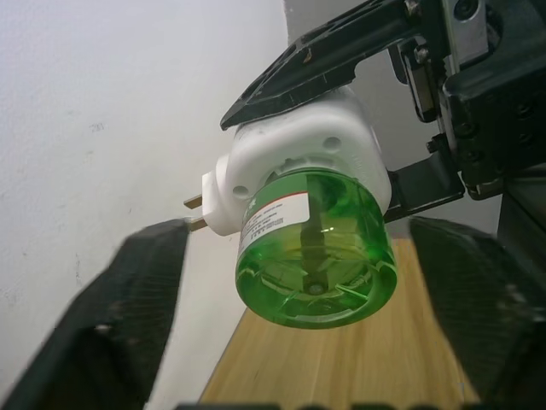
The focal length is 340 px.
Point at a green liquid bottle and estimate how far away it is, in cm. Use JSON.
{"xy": [316, 262], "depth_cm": 8.6}
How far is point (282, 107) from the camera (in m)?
0.107
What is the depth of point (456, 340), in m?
0.080
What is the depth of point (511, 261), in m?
0.067
